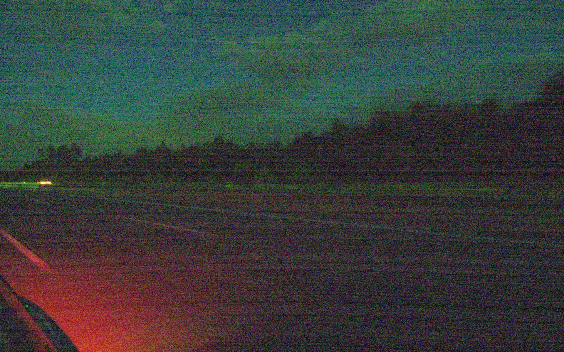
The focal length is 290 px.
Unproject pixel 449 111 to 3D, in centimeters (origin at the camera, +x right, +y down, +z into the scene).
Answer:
(2838, -1027, 4848)

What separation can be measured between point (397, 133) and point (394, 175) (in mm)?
11909

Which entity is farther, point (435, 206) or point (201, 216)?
point (201, 216)

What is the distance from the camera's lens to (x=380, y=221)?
378 inches

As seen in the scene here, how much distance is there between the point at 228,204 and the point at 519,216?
1140 cm

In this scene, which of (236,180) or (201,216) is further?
(236,180)

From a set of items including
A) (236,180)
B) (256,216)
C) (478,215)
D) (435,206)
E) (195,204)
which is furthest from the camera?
(236,180)

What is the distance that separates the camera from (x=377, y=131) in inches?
1904

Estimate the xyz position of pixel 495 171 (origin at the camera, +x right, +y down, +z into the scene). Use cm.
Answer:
(2429, -41, 3276)

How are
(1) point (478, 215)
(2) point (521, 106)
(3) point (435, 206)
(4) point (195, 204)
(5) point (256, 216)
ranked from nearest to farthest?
1. (1) point (478, 215)
2. (3) point (435, 206)
3. (5) point (256, 216)
4. (4) point (195, 204)
5. (2) point (521, 106)

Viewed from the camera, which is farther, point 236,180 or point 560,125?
point 236,180

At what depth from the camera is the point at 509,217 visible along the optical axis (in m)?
7.60

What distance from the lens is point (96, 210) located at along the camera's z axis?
15.3 meters

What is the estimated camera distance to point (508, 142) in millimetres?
34662

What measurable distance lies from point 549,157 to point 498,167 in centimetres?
478

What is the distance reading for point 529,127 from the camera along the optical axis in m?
38.8

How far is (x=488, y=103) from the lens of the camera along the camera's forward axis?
4330cm

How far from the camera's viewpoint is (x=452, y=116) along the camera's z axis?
4488cm

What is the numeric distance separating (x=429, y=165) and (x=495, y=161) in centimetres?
661

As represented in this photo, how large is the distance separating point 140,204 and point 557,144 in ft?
125

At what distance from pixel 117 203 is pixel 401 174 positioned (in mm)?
32776

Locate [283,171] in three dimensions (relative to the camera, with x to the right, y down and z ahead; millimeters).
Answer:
(1044, -579, 49973)

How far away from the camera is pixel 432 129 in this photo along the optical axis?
44.7 m
